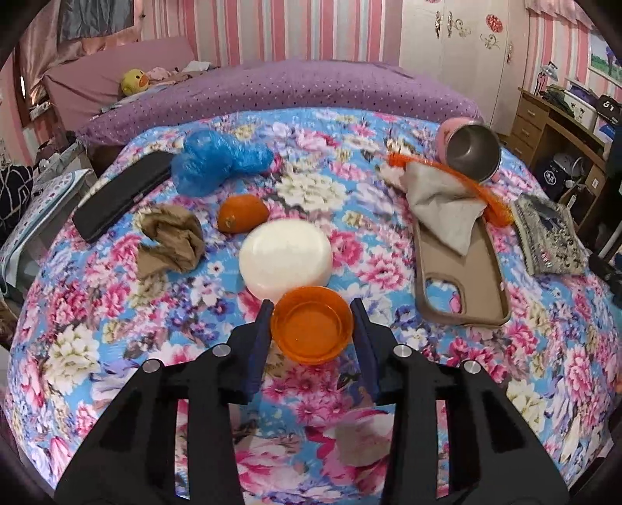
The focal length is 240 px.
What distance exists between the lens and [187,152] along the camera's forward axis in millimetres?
179

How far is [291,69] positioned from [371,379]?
54.33 inches

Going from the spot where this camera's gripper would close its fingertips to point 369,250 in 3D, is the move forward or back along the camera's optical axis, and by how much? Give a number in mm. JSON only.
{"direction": "forward", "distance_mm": 36}

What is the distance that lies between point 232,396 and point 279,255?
0.305 feet

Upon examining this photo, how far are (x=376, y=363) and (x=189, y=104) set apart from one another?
104.5cm

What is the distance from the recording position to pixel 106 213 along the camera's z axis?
0.18 metres

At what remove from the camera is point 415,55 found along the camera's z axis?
4.891 feet

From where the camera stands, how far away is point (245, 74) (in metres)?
1.02

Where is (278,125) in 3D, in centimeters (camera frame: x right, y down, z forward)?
(-4.5, -17.2, 30.6)

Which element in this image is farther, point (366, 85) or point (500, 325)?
point (366, 85)

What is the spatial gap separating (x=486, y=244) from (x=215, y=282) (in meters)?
0.21

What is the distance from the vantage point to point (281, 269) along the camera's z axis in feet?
0.46

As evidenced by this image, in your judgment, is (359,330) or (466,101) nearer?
(359,330)

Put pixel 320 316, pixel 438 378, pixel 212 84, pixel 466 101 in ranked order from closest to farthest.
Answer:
pixel 438 378, pixel 320 316, pixel 466 101, pixel 212 84

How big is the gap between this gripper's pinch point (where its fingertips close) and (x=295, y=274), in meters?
0.02

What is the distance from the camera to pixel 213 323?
0.13 m

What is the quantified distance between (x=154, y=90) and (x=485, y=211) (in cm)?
189.0

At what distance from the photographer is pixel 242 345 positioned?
80 millimetres

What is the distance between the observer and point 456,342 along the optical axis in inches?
4.61

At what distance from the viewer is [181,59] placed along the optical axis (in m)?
1.67

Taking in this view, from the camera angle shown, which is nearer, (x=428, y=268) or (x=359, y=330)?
(x=359, y=330)

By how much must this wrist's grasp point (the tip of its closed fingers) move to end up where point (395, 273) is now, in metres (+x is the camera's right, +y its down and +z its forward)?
(0.057, -0.017, 0.022)

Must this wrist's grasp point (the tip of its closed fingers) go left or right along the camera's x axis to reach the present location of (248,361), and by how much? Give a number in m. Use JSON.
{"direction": "left", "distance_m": 0.021}

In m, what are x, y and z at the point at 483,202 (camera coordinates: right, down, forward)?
(0.153, -0.039, 0.171)

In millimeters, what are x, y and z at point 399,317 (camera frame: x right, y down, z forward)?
(53, 41, 131)

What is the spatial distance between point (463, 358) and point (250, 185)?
223 millimetres

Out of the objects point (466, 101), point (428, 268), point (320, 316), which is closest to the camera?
point (320, 316)
